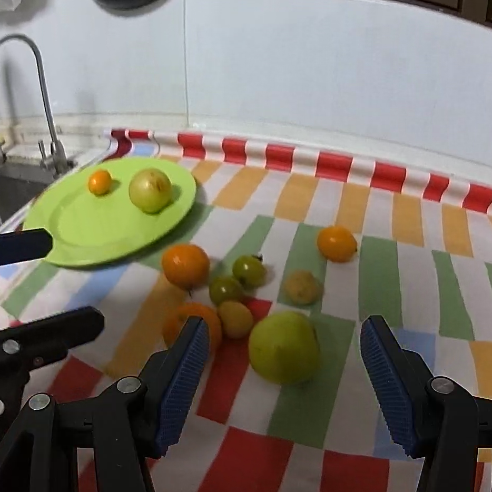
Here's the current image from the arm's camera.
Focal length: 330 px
### What's the grasp width for the big green apple?
4.5 centimeters

### How far back from the lens is the big green apple?
18.5 centimeters

### How far does the green plate lie from the point of view of this shot?
30.7 centimeters

